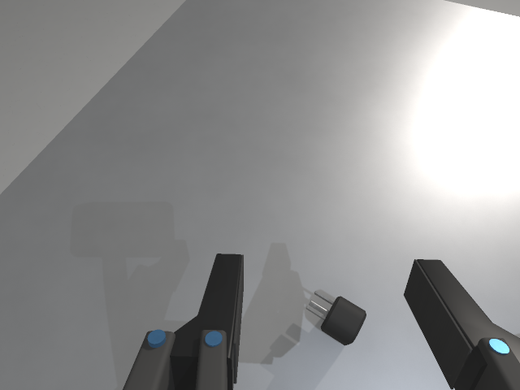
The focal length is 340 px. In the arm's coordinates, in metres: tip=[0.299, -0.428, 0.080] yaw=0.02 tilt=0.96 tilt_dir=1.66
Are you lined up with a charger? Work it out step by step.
Charger: at (340, 318)
Going straight down, the gripper lands at: (309, 322)
Error right in the image ~ 0.020 m
Error up in the image ~ -0.001 m
Image right, in the arm's axes = (cos(yaw), sin(yaw)) = (cos(0.02), sin(0.02)) = (1.000, 0.020)
Image up, in the arm's axes = (-sin(yaw), cos(yaw)) = (-0.020, 1.000)
Move = error right * image right + error up * image up = 0.020 * (1.000, 0.020) + (-0.001) * (-0.020, 1.000) = (0.020, -0.001) m
New position = tip + move = (0.299, -0.428) + (0.020, -0.001) = (0.319, -0.429) m
Length of the move = sqrt(0.020**2 + (-0.001)**2) = 0.02002 m
Lined up (within 0.02 m)? 0.02002 >= 0.02, so no
